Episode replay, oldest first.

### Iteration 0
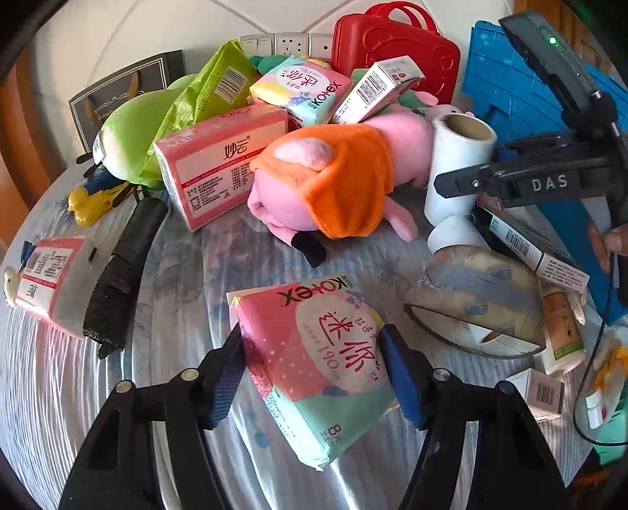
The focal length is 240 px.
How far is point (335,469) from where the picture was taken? around 100 millimetres
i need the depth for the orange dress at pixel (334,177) around 130 millimetres
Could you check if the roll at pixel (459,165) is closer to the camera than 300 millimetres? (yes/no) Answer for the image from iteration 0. yes
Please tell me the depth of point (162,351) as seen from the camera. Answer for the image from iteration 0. around 136 millimetres

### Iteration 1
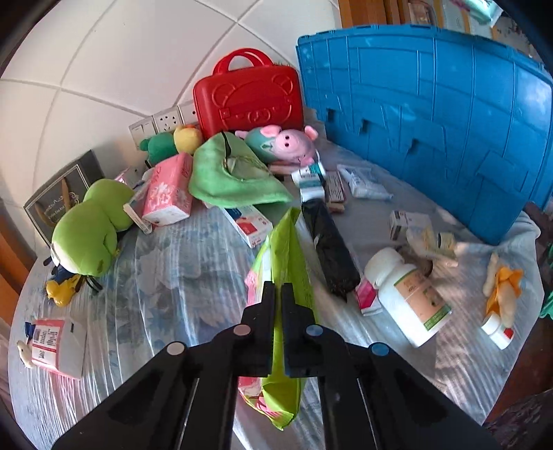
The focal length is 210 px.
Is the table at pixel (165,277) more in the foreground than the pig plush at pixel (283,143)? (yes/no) yes
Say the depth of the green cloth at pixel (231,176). around 334 millimetres
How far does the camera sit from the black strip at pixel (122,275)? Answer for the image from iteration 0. around 143 millimetres
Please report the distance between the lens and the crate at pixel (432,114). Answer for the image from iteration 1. around 197 millimetres
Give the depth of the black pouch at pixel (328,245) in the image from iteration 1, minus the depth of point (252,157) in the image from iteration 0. 52 millimetres
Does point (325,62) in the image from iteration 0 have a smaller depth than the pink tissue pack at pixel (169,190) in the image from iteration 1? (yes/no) no
